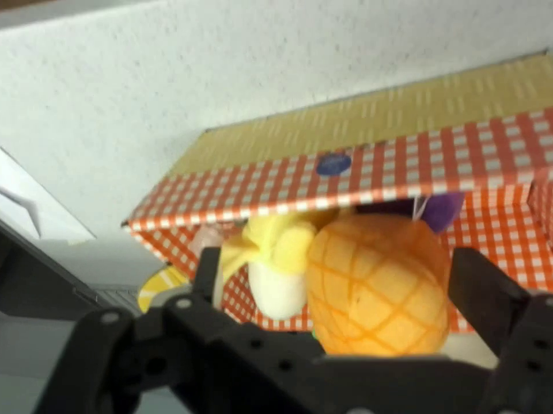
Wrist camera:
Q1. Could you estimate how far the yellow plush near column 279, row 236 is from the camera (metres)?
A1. 0.263m

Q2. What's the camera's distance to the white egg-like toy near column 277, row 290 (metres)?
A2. 0.281m

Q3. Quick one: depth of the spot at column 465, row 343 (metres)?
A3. 0.570m

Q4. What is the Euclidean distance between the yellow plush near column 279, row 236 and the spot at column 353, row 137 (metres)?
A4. 0.074m

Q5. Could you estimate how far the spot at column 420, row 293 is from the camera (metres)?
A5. 0.203m

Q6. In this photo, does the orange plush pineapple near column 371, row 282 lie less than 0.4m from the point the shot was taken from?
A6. Yes

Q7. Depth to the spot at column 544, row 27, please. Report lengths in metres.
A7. 0.230m

